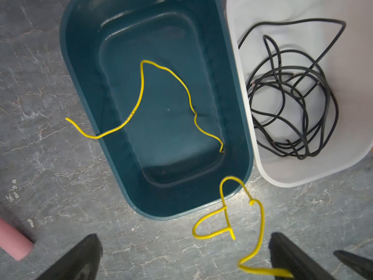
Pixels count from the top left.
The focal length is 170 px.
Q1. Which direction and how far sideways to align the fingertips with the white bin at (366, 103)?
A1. right 233 mm

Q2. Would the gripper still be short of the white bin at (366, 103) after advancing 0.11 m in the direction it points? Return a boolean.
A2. true

